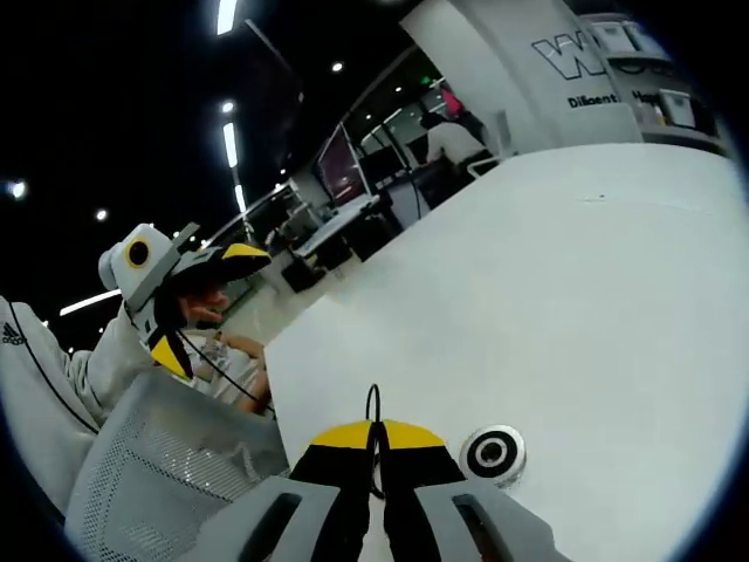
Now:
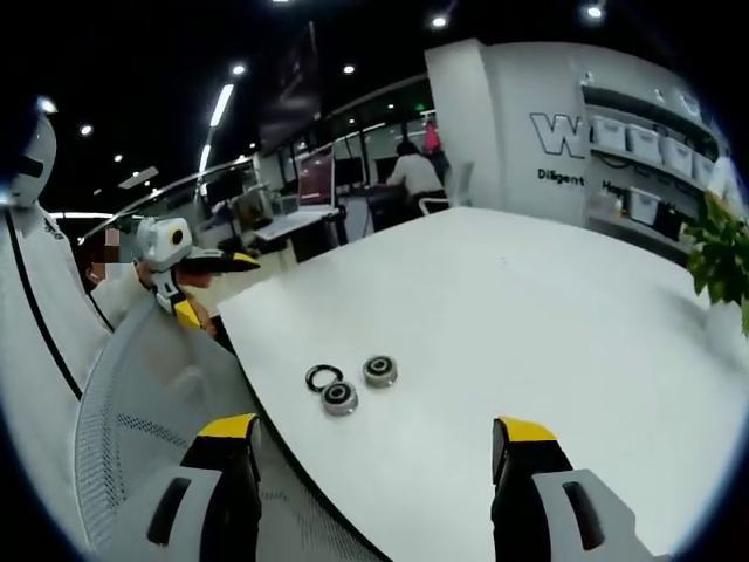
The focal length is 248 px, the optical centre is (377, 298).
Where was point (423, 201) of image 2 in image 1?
[471, 167]
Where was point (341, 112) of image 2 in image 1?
[354, 111]
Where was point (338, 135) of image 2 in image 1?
[363, 134]
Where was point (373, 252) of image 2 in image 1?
[437, 229]
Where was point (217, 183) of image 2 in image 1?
[261, 216]
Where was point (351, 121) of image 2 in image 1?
[368, 116]
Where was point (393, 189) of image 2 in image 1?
[436, 164]
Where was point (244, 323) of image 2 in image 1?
[287, 370]
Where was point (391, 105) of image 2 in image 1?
[398, 88]
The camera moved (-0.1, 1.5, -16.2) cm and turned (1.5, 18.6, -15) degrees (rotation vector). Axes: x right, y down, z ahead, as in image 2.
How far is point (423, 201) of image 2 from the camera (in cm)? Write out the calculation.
Same point in image 1: (471, 167)
Lens distortion: too large to triangulate
Depth ≈ 196.1 cm
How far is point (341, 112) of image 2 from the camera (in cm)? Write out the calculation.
Same point in image 1: (354, 111)
Lens distortion: too large to triangulate
Depth ≈ 359.7 cm
